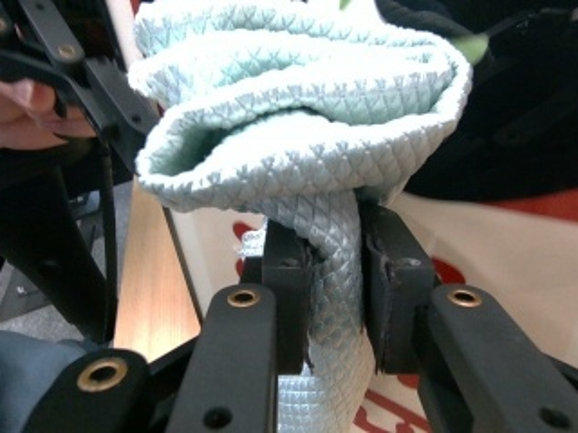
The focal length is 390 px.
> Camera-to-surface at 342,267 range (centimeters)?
8.1
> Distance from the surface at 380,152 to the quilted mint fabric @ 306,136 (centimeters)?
1.4
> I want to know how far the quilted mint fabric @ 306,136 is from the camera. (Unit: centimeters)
7.1
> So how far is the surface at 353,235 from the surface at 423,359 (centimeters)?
2.7
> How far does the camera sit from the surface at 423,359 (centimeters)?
7.1
